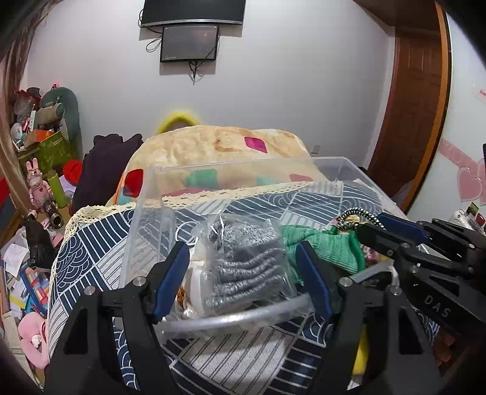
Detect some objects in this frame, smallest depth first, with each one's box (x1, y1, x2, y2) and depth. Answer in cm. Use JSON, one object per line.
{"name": "green knit glove", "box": [280, 225, 365, 284], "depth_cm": 13.1}
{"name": "clear plastic storage box", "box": [120, 157, 405, 342], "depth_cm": 20.6}

